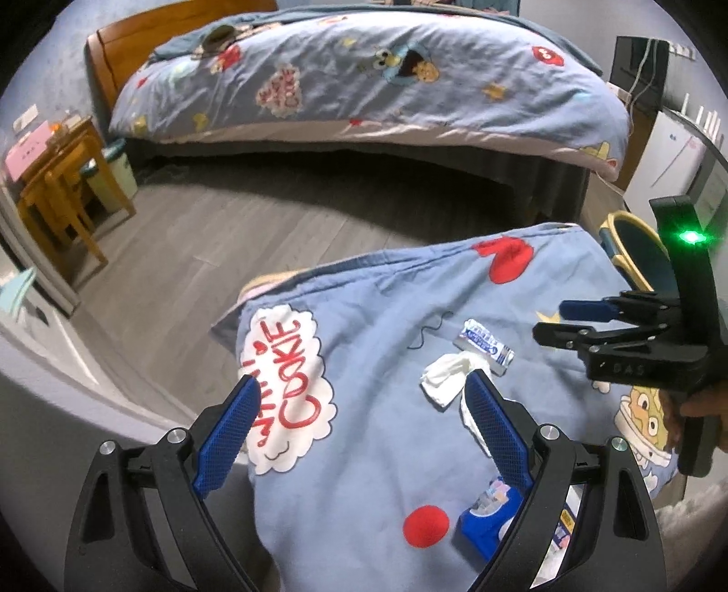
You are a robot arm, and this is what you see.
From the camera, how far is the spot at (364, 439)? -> 0.200 metres
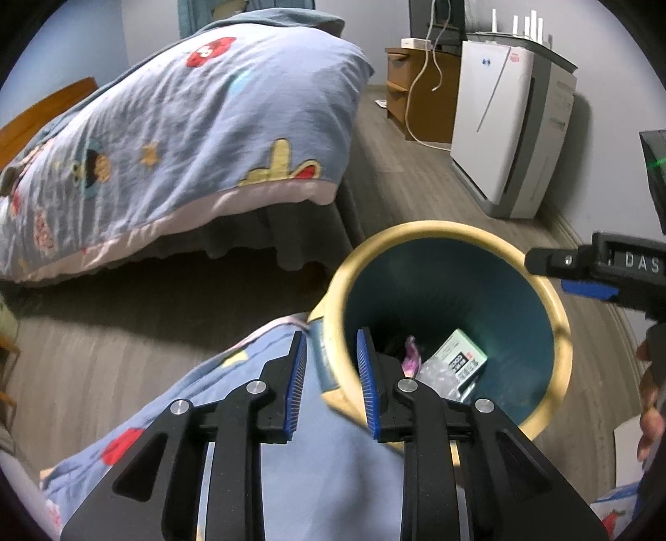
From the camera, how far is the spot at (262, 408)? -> 0.070 metres
